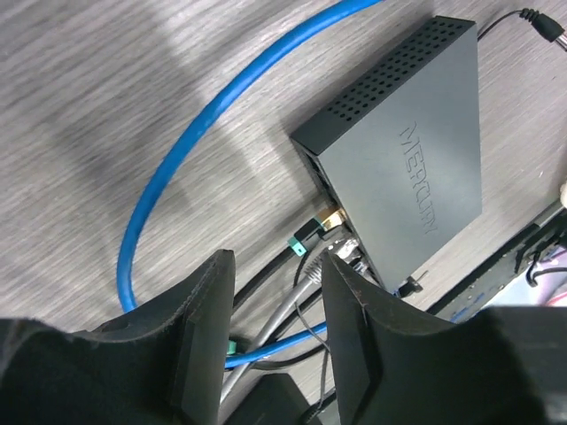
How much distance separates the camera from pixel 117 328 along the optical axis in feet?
0.223

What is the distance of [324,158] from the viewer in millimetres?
158

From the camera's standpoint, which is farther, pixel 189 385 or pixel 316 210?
pixel 316 210

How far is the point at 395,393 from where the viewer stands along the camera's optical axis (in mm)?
60

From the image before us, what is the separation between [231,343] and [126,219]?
0.395 ft

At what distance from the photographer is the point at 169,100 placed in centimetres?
13.3

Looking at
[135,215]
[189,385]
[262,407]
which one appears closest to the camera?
[189,385]

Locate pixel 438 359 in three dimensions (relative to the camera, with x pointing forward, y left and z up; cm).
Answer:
(4.5, -2.0, -1.9)

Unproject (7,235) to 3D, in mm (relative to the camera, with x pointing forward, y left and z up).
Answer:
(129, 104, -8)

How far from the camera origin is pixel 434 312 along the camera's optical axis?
44.5 centimetres

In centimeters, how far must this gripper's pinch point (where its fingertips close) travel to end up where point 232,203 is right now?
4.3

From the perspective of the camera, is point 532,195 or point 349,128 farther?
point 532,195

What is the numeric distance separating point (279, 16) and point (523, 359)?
5.59 inches

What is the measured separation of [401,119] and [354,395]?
13.1cm

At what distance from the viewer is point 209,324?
0.093 m

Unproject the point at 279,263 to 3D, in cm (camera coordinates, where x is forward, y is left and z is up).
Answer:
(19.8, 0.3, -2.8)

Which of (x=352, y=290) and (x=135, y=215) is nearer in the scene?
(x=352, y=290)

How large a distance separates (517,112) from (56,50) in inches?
12.32

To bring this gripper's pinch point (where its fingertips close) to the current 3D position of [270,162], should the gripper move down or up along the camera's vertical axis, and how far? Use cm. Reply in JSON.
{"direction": "up", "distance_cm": 4.4}

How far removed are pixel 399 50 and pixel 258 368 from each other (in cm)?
24.6

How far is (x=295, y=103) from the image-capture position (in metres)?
0.163

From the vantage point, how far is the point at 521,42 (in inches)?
9.01

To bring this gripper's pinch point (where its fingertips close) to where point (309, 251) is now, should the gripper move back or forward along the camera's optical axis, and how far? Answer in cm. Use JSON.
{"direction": "forward", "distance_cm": 5.9}

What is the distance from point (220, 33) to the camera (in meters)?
0.129

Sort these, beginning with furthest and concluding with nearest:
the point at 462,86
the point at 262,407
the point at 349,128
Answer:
the point at 262,407 > the point at 462,86 > the point at 349,128

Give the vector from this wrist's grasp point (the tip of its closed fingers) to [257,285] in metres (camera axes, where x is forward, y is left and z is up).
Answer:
(0.047, 0.012, -0.022)
